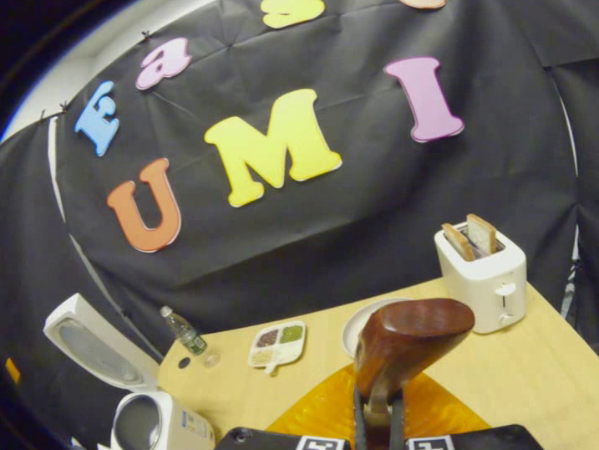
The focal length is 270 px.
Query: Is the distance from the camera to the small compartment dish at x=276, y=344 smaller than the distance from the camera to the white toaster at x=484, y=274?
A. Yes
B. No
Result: B.
